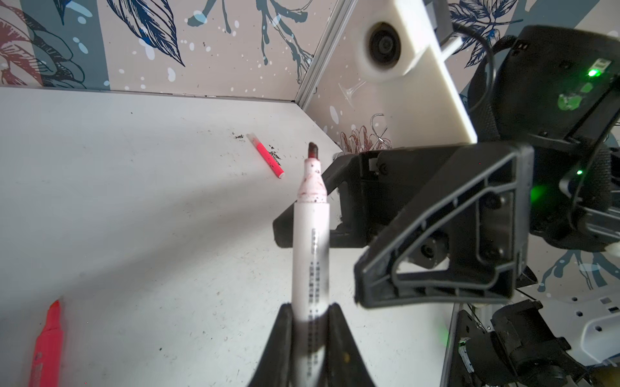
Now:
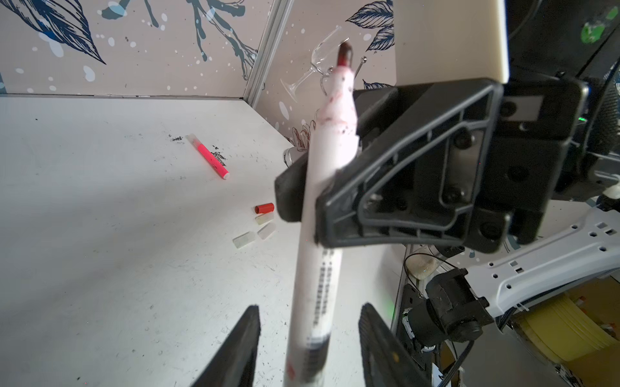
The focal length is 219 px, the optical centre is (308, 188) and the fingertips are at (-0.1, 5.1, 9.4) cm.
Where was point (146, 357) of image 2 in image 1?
[214, 340]
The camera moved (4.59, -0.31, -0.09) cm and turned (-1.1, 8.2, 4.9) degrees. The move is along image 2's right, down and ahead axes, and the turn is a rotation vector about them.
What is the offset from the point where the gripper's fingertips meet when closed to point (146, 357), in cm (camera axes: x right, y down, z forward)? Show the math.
Match in image 1: (214, 340)
Lens distortion: small
Corrected for the turn = (214, 340) rotated by (1.1, -8.2, -4.9) degrees = (190, 354)
Disparity in x = 190 - 146 = 44 px
Pixels from centre = 190 - 308 = -118 px
Depth = (focal length * move right - pixels from centre * move ahead) / disparity = (219 * 4.59 - (-118) * (-0.09)) / 44 = (1005.21 - 10.62) / 44 = 994.59 / 44 = 22.6 cm
Right of the camera ≈ -16.8 cm
Down from the camera ≈ 16.3 cm
From the fingertips = (right, down, depth) - fingertips = (-16.8, 16.3, 22.6) - (-0.1, 5.1, 9.4) = (-16.7, 11.2, 13.2) cm
If I closed now, would that point be between the fingertips? no
